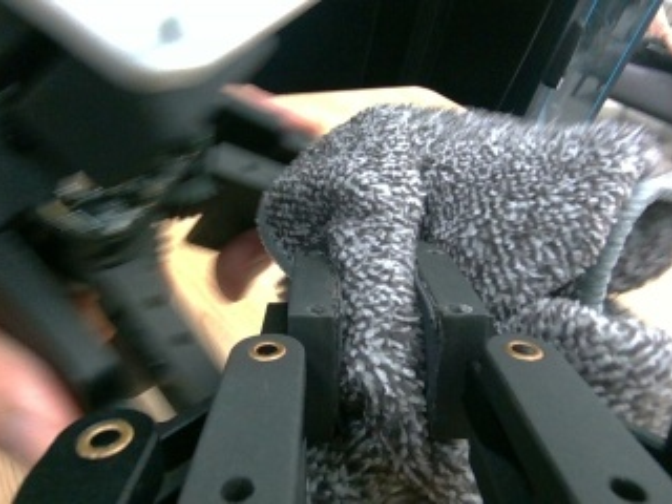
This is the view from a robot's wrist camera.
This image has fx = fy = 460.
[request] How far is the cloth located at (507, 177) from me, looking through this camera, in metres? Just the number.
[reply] 0.103
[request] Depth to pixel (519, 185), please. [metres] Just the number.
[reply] 0.100
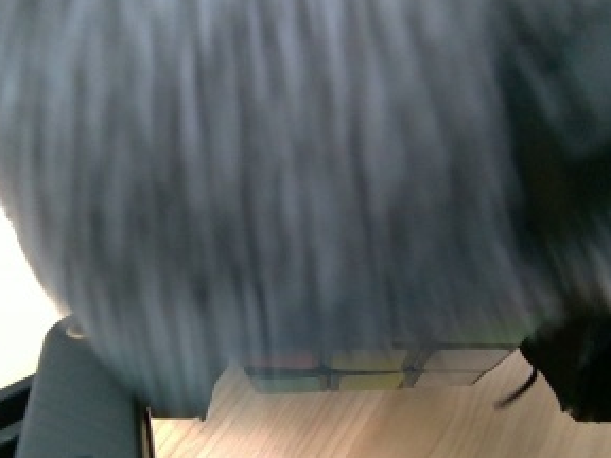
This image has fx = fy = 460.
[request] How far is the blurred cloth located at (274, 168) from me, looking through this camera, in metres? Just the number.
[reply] 0.062
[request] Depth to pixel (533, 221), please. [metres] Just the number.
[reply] 0.065
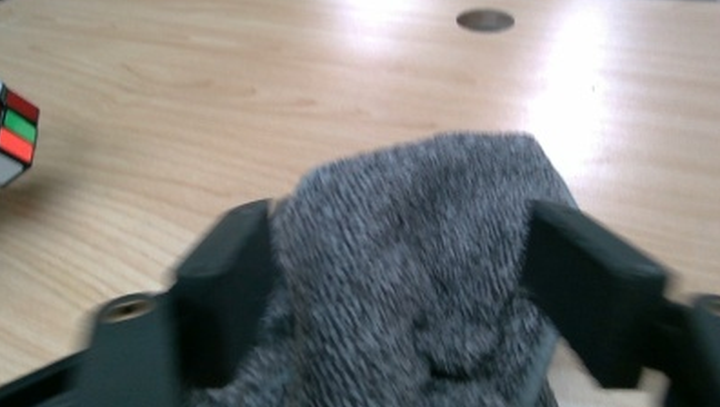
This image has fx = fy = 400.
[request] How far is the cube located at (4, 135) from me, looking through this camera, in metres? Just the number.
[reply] 0.198
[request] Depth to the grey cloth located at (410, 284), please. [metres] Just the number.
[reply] 0.135
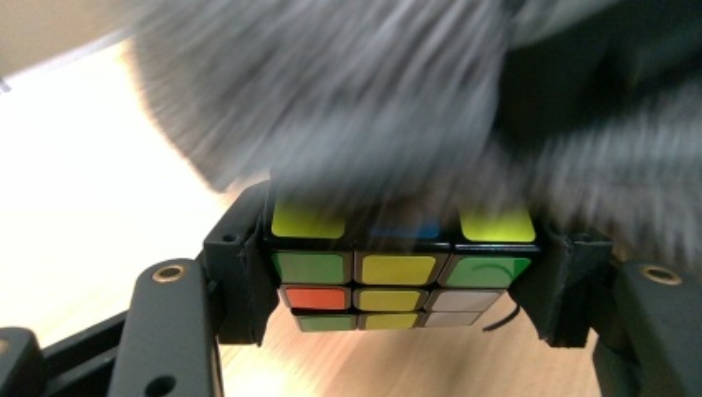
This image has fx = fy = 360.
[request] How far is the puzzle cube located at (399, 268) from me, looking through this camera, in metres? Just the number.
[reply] 0.086
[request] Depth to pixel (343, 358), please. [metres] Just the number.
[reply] 0.161
